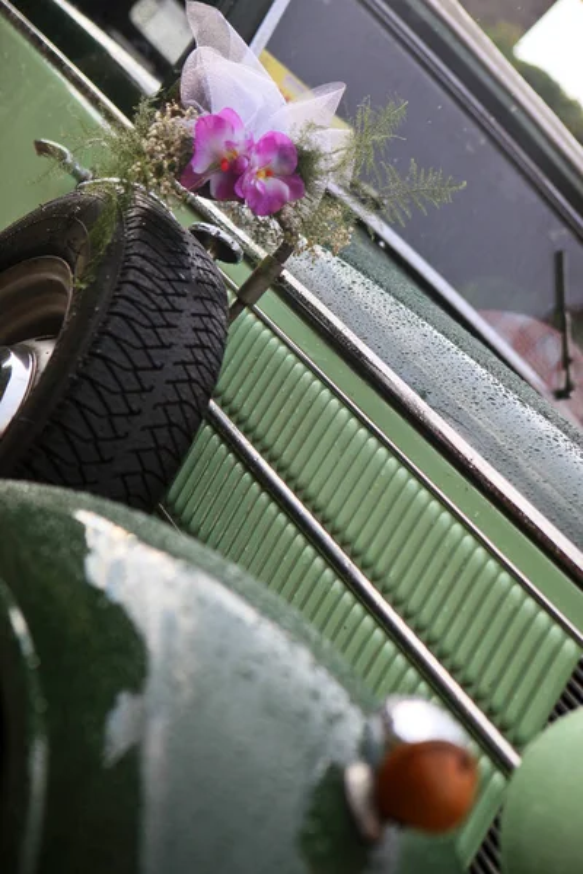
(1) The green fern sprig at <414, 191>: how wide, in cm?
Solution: The green fern sprig at <414, 191>: about 6.5 centimetres.
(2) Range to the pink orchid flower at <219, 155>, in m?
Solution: Approximately 1.481 metres.
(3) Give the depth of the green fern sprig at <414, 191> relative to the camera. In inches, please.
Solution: The depth is 59.8 inches.
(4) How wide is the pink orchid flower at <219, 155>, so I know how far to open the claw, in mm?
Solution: 60 millimetres, roughly.
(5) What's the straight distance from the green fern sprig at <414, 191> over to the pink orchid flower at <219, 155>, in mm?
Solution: Looks like 220 millimetres.
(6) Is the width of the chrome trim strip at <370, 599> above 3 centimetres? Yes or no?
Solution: No.
